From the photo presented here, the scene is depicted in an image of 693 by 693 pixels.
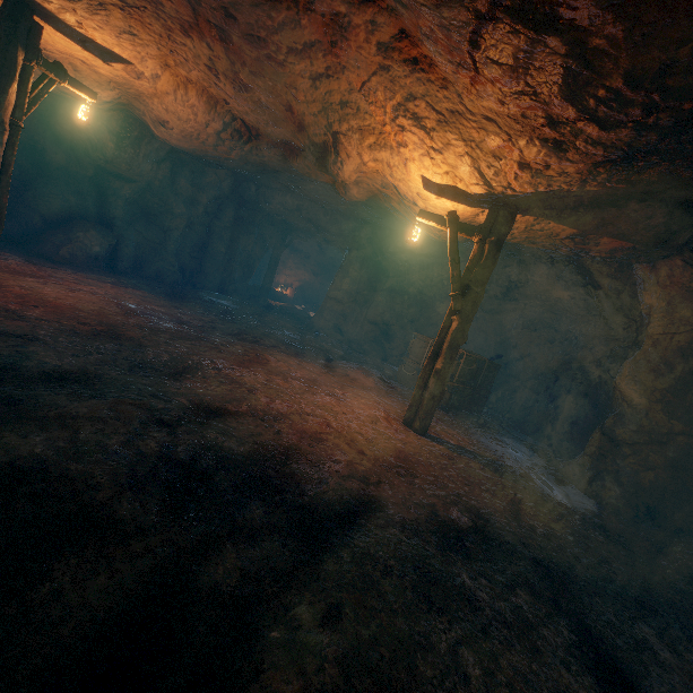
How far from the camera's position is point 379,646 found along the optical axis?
94.8 inches

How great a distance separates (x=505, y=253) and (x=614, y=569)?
9.48 metres

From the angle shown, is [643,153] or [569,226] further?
[569,226]

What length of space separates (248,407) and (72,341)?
2.81m

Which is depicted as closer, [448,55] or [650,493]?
[448,55]

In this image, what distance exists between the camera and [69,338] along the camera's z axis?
5.59m

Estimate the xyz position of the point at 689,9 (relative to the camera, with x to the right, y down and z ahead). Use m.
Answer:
(2.21, -2.17, 2.30)

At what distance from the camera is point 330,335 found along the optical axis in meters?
15.6

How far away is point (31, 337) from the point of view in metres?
5.07

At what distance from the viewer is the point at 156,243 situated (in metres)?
14.5

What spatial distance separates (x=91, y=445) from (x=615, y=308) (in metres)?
11.0

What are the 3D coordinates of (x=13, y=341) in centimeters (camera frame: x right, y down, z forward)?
(-434, -6, 474)

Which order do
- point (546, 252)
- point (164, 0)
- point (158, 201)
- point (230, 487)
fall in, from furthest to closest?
1. point (158, 201)
2. point (546, 252)
3. point (164, 0)
4. point (230, 487)

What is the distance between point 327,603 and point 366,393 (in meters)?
6.10

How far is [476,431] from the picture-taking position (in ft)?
30.0

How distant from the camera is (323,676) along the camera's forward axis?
6.94 ft

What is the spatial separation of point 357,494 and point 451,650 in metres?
1.91

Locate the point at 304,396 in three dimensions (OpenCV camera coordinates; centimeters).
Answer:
(-80, 95, 694)

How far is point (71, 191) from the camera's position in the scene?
1236 cm

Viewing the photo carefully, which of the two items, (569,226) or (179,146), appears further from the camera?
(179,146)

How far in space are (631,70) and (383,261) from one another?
13052mm

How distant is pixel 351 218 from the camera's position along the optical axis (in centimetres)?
1539

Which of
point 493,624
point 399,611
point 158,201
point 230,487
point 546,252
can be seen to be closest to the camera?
point 399,611
